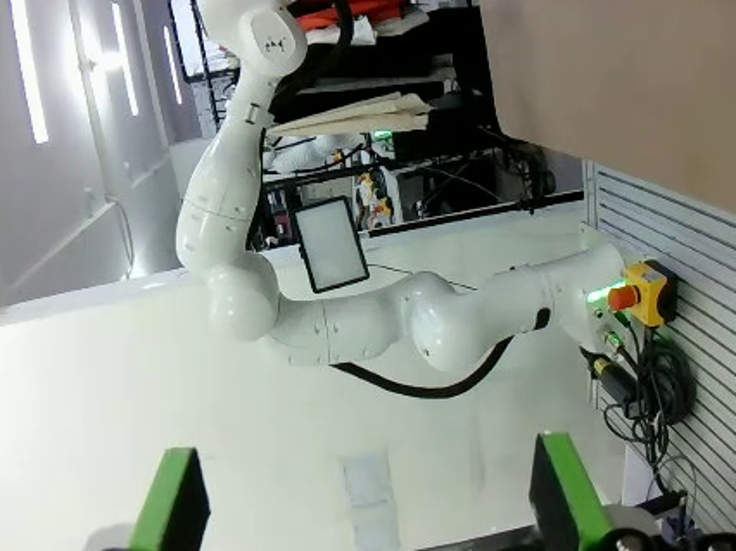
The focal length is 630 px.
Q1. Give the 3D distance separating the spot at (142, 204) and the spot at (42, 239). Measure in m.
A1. ~2.04 m

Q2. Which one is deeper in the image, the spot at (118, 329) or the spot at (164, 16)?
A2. The spot at (164, 16)

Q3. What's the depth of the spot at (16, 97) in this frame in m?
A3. ~2.62 m

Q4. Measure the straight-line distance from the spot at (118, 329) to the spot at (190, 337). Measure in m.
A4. ~0.22 m

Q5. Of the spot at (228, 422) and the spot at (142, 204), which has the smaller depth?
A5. The spot at (228, 422)

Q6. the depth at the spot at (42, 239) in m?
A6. ~2.73 m

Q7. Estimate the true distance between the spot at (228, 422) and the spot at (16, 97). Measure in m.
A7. ~1.97 m

